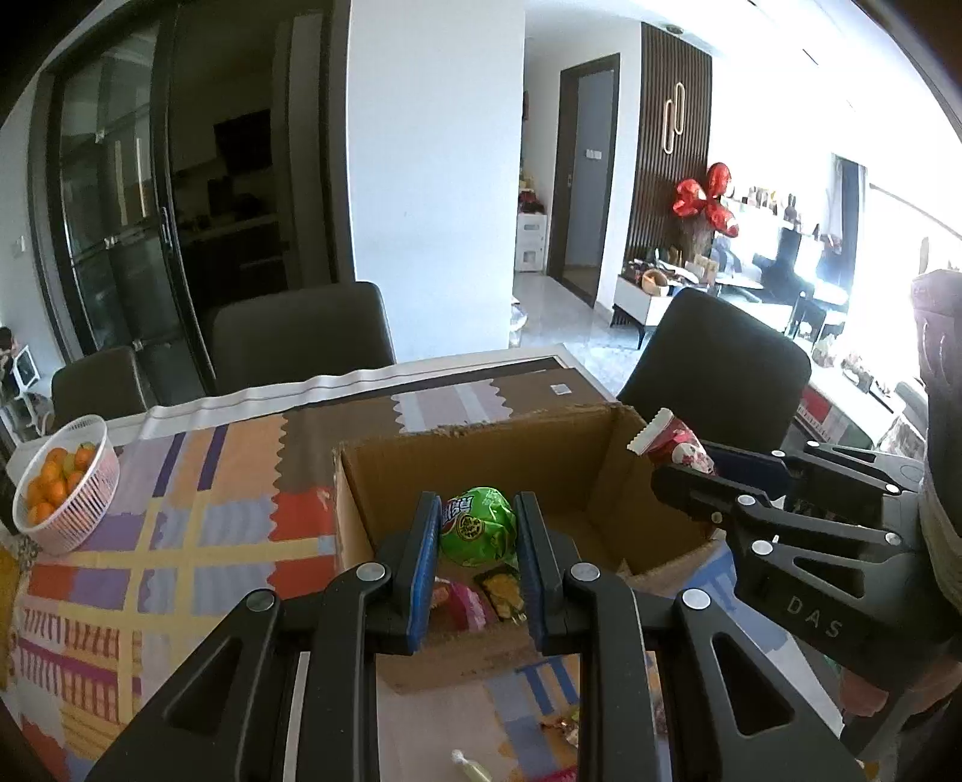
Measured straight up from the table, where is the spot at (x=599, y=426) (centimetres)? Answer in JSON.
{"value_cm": 13.2}
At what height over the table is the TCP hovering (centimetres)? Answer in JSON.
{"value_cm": 21.7}
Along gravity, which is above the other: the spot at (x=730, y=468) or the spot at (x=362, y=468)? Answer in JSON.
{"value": "spot at (x=730, y=468)"}
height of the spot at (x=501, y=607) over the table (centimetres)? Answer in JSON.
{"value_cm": 2.6}
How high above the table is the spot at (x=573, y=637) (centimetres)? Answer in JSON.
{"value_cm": 24.9}
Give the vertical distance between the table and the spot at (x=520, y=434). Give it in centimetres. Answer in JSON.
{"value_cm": 14.0}
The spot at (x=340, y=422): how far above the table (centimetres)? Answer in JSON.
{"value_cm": 0.0}
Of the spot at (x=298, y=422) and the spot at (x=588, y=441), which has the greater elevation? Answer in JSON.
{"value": "spot at (x=588, y=441)"}
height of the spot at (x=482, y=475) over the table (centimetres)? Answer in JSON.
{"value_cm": 10.2}
